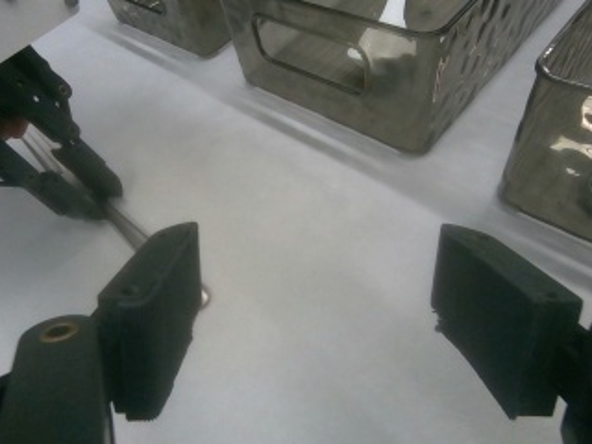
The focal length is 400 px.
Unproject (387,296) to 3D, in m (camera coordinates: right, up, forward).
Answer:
(0.042, -0.035, 0.189)

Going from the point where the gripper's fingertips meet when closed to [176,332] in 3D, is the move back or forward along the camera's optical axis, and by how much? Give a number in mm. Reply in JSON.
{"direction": "back", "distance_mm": 33}

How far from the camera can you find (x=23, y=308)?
0.716 feet

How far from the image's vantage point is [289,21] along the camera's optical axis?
0.22m

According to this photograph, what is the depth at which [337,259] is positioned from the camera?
0.20 m

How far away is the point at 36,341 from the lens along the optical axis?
0.198ft

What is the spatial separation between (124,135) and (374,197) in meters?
0.19

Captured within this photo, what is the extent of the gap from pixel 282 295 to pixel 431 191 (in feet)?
0.32

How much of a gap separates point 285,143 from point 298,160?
0.02 m

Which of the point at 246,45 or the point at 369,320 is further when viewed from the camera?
the point at 246,45

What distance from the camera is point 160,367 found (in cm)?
7.0

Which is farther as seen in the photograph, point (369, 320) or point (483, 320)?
point (369, 320)

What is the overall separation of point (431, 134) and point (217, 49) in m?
0.20

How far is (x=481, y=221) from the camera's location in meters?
0.20

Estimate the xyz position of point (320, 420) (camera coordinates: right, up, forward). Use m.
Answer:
(0.010, -0.081, 0.164)

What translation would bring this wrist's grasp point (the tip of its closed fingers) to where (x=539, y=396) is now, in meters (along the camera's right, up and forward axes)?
(0.039, -0.024, -0.040)

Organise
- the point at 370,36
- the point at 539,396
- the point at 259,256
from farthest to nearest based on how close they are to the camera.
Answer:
1. the point at 259,256
2. the point at 370,36
3. the point at 539,396

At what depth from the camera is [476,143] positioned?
9.17 inches

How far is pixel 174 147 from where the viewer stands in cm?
27.4

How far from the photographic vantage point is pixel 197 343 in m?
0.19

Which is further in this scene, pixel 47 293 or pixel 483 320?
pixel 47 293

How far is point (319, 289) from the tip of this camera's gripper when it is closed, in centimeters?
8.9

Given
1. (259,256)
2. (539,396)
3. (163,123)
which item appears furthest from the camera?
(163,123)

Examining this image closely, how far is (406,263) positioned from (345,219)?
0.04 meters

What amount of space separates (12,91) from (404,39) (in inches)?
7.71

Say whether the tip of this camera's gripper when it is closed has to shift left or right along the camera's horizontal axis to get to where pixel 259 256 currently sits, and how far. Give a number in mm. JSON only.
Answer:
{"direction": "left", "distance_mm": 24}

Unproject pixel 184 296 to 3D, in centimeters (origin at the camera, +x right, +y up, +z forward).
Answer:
(-2.4, -1.6, 8.4)
